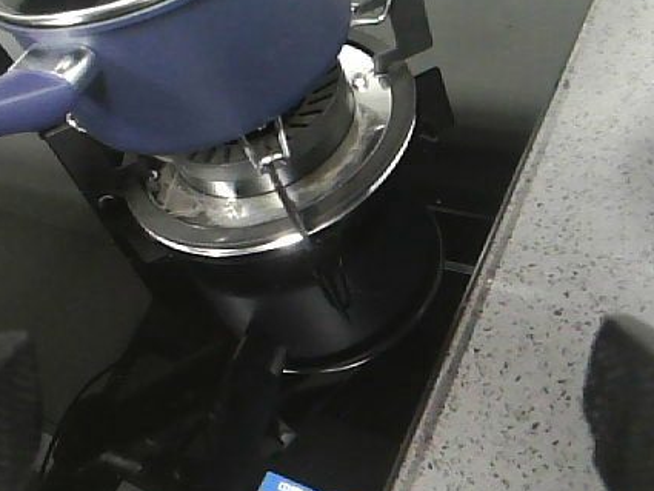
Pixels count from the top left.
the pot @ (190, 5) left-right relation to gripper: Left
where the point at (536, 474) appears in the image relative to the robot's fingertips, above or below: Below
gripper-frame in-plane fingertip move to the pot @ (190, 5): 1.9 inches left / 1.1 inches up
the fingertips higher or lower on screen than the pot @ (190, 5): Lower
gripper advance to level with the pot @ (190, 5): 7.9 inches
